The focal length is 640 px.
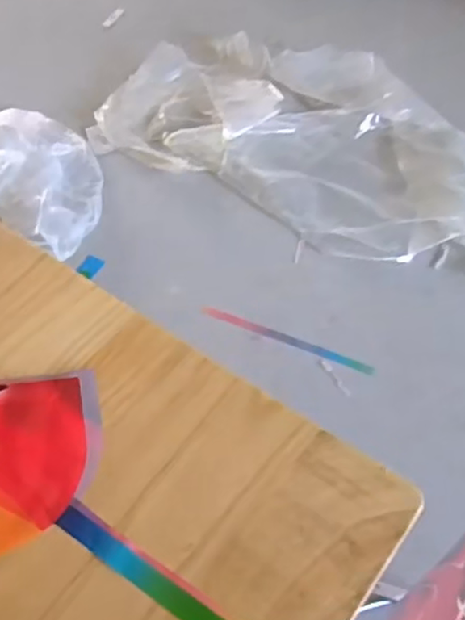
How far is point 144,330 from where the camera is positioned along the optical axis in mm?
611

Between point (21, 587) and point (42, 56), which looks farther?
point (42, 56)

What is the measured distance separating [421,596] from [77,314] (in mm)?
448

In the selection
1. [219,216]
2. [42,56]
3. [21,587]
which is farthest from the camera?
[42,56]

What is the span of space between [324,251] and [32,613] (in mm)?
1099

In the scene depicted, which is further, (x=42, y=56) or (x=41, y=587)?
(x=42, y=56)

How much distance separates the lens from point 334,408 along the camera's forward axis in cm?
119.9

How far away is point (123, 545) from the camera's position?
18.61 inches

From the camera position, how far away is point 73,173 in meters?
1.43

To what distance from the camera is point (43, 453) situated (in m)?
0.51

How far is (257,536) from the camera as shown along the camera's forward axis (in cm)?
49.0

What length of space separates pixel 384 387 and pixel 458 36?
1.14 metres

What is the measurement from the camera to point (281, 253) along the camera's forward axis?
4.432 feet

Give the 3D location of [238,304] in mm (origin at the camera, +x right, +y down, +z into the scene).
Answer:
(4, -4, 1275)

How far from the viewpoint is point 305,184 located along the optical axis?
143.7 centimetres

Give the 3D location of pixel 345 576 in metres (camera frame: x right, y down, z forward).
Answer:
(0.083, 0.203, 0.487)

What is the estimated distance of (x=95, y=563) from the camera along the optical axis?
45.9 centimetres

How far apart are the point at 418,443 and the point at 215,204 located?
2.040 feet

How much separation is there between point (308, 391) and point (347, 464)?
2.160 ft

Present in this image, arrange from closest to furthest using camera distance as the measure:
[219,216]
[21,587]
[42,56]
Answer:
1. [21,587]
2. [219,216]
3. [42,56]

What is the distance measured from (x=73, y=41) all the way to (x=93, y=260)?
82.6cm

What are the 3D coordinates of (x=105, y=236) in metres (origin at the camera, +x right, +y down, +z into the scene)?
(-0.270, -0.148, 1.349)
